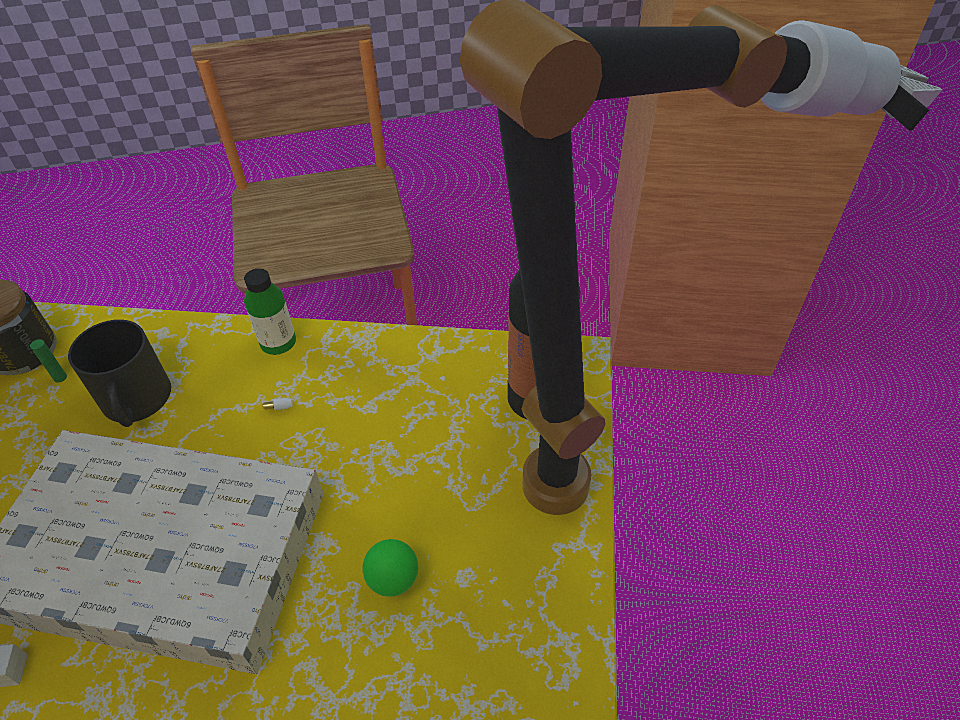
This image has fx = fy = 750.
deeper of the cylinder located at [48, 360] and the spot at pixel [302, 309]	the spot at pixel [302, 309]
foreground pick, the plug located at [278, 404] vs the box located at [155, 548]	the box
closer to camera (the ball located at [390, 567] vs the spot at pixel [278, 298])	the ball located at [390, 567]
